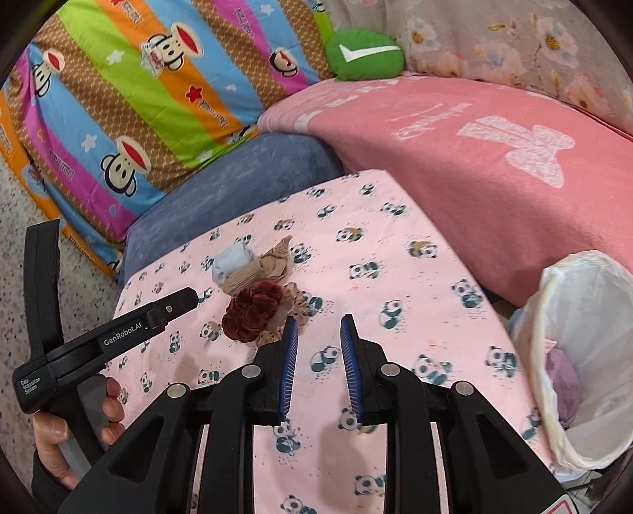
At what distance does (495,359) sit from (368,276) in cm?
16.3

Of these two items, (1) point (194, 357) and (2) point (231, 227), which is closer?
(1) point (194, 357)

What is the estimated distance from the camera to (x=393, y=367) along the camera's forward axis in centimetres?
7.7

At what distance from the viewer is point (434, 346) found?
197mm

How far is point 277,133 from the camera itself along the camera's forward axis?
0.777m

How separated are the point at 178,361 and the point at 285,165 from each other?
54.2 cm

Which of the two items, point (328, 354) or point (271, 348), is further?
point (328, 354)

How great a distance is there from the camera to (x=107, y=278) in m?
0.664

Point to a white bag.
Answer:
[586, 356]

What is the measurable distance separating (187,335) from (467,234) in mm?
470

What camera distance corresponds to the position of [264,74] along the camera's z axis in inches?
28.36

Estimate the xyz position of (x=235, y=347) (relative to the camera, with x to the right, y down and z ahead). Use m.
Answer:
(-0.097, 0.096, 0.266)

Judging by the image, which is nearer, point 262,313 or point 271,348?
point 271,348

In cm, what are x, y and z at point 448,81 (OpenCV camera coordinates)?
(46.4, -65.7, 59.3)

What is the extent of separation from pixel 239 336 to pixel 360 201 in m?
0.258

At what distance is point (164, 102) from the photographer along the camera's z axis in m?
0.565

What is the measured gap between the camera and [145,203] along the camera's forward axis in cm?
73.1

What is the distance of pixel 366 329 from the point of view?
9.16 inches
